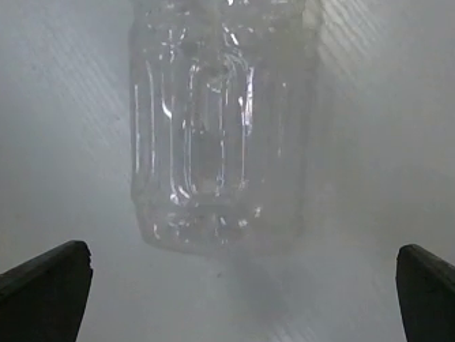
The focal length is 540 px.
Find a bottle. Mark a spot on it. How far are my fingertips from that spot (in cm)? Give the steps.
Where the fingertips would meet: pixel (240, 255), depth ≈ 14.9 cm
Bottle: pixel (220, 34), depth ≈ 24.5 cm
Forward = object depth - fingertip depth = 24.5 - 14.9 = 9.6 cm
Right of the fingertips ≈ -1.3 cm
Down from the fingertips ≈ -8.9 cm
Straight-line distance = √(forward² + right² + down²) = √(9.6² + (-1.3)² + (-8.9)²) = 13.2 cm
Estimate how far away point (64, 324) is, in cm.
13.1
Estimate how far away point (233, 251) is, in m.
0.258
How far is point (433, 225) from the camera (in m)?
0.235
